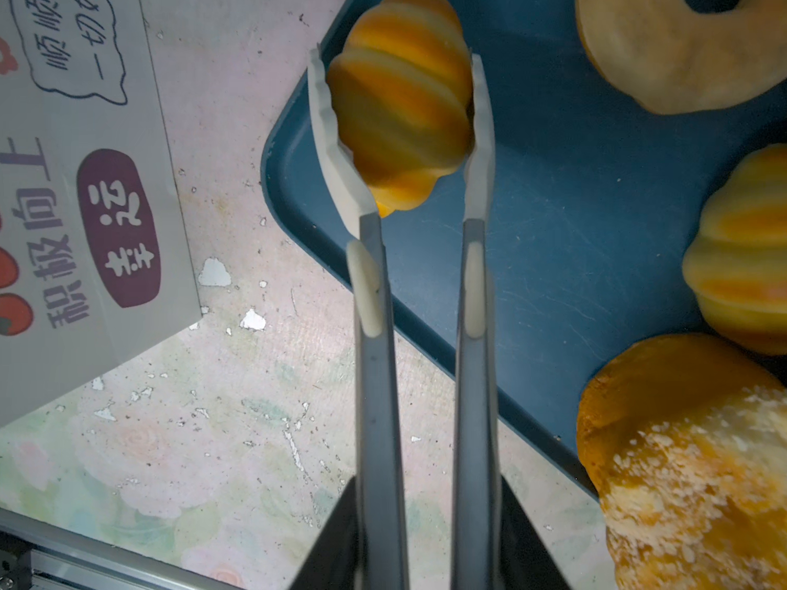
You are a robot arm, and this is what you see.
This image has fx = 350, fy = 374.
how far do I still have to push forward to be even with the ridged roll Answer: 8.1cm
What's the approach distance from the fingertips to the blue tray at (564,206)? Answer: 12.0cm
By how much should the gripper move forward to bring its tips level with the crumb-coated bun? Answer: 2.5cm
Sideways move to line up with the blue tray, please. Answer: right: 7.6cm
Should you shift left or right to be lined up with the crumb-coated bun? Answer: right
